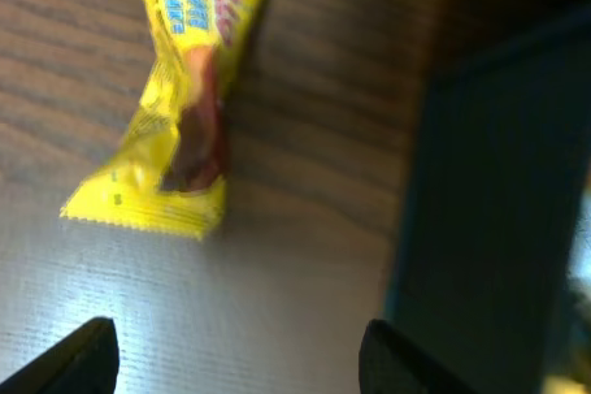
Relative to the jaws, the side-to-side position of the yellow packet located at (156,190) is 2.2 cm left.
On the wrist cam picture, the yellow packet located at (156,190) is away from where the fingers aim, vertically, by 1.8 cm up.
The fingertips would draw level with the yellow packet located at (156,190) after a forward move of 4.1 cm.
